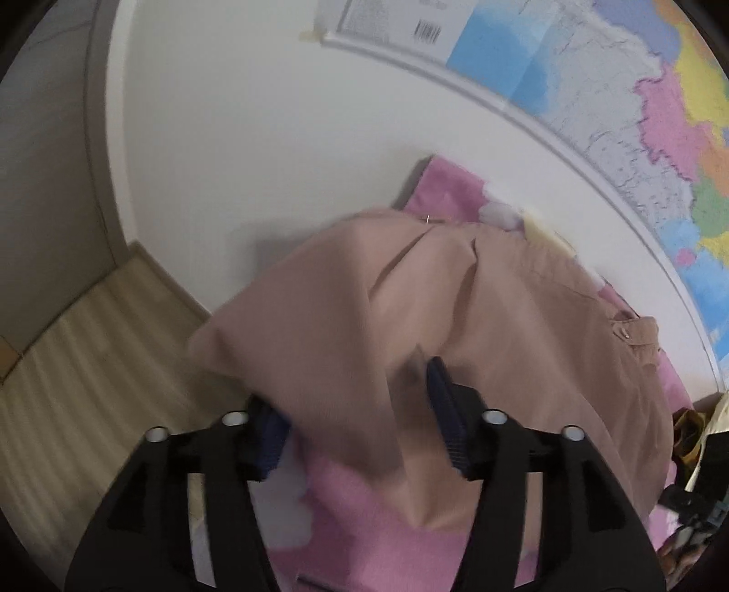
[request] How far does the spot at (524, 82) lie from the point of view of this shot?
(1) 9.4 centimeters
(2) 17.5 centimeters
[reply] 2
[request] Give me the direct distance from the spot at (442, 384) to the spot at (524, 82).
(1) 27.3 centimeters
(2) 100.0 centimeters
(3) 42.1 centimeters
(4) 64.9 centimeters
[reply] 1
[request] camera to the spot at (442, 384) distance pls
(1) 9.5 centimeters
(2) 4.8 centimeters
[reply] 1
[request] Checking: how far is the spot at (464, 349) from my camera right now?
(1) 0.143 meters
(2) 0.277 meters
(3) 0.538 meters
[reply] 1
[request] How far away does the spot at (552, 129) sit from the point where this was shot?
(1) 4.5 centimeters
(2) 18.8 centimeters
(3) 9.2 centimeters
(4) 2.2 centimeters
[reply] 2
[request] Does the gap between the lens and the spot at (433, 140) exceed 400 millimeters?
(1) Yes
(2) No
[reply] 2
